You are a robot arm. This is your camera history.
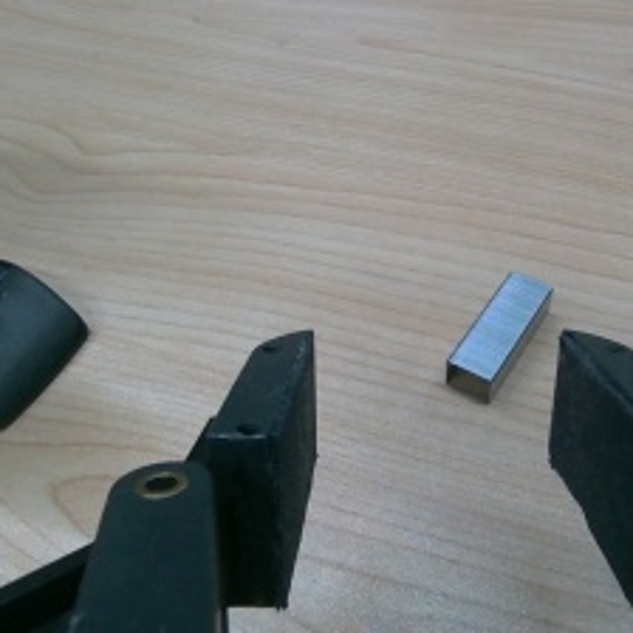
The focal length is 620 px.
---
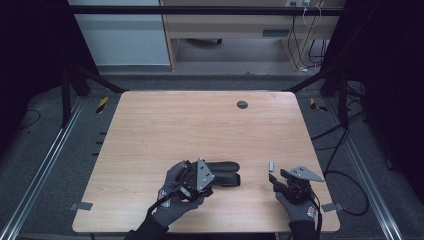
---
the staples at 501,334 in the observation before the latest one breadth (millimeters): 14
